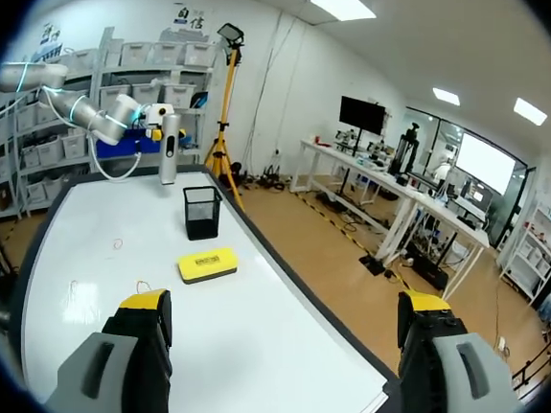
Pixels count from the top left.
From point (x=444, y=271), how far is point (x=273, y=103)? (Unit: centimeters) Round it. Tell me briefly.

The distance of point (x=444, y=271) from point (x=273, y=103) is about 309 cm.

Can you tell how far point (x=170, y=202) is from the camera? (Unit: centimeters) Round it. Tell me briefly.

Point (x=170, y=202) lies at roughly 54 cm from the camera.

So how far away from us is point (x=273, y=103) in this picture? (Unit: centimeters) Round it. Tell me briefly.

Point (x=273, y=103) has a depth from the camera of 260 cm.

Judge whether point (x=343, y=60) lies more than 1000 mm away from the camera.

Yes

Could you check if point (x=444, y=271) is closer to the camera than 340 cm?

Yes

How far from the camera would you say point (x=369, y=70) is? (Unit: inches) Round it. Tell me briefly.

Point (x=369, y=70) sits 124 in from the camera.

